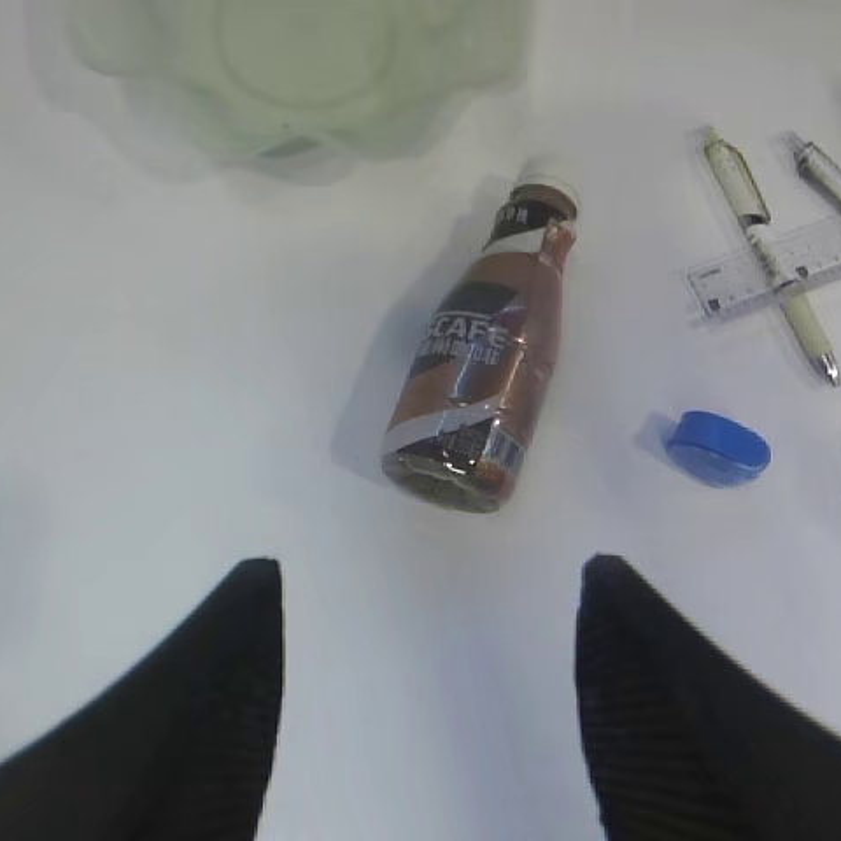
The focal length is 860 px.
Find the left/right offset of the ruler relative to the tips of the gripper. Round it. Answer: Something like 8 inches to the right.
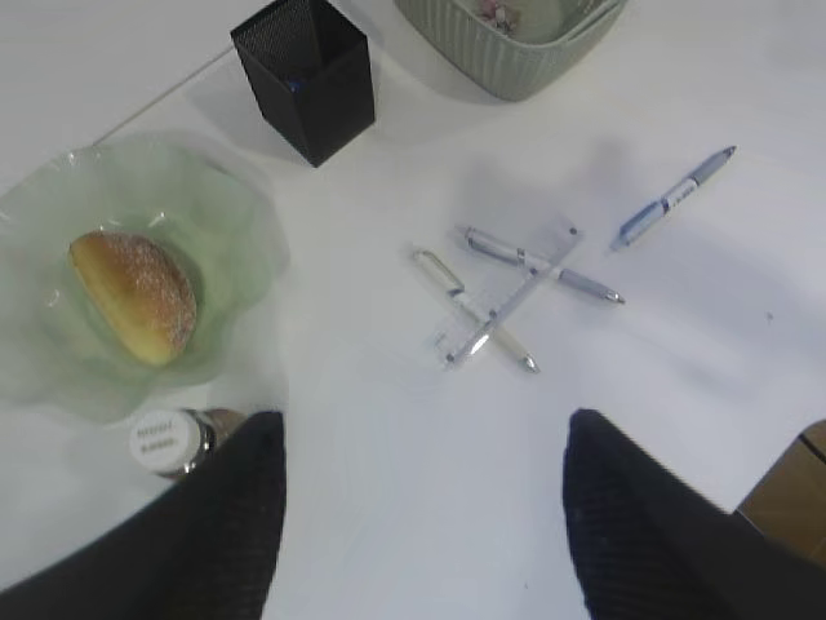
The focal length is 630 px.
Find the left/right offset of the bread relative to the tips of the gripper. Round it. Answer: Something like 8 inches to the left.
